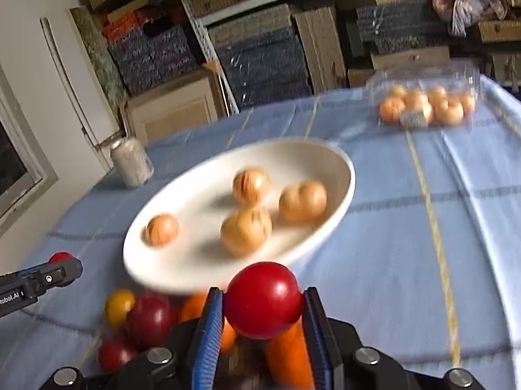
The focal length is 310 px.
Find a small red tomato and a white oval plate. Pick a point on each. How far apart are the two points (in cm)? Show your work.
Small red tomato: pixel (262, 299), depth ≈ 11.2 cm
White oval plate: pixel (196, 262), depth ≈ 30.2 cm
Gap across the image ≈ 6.5 cm
Depth gap = 30.2 - 11.2 = 19.0 cm
Distance = sqrt(gap across the image^2 + depth gap^2) = sqrt(6.5^2 + 19.0^2) = 20.1 cm
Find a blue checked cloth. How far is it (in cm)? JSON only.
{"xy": [502, 214], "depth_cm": 21.7}
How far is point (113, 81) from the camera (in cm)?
155.2
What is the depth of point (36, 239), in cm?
115.8
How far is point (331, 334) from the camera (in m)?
0.085
